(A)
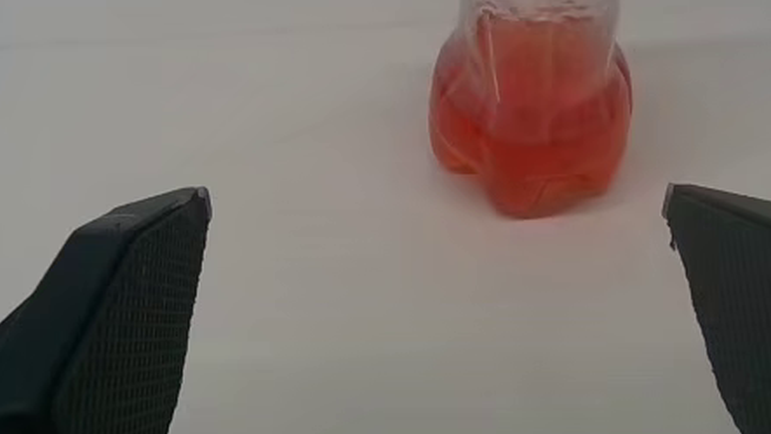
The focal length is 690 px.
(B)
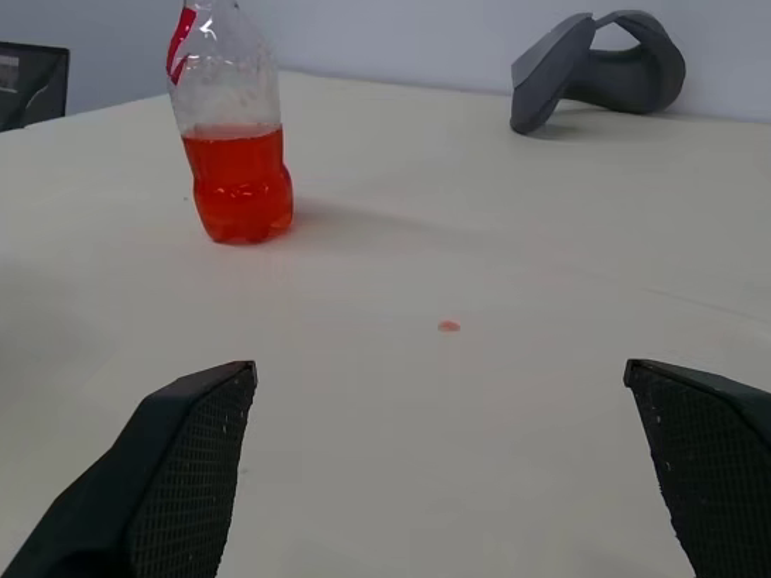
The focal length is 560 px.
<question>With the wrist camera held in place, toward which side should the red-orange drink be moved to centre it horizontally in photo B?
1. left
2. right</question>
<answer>2.</answer>
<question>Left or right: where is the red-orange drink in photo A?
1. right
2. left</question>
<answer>1.</answer>
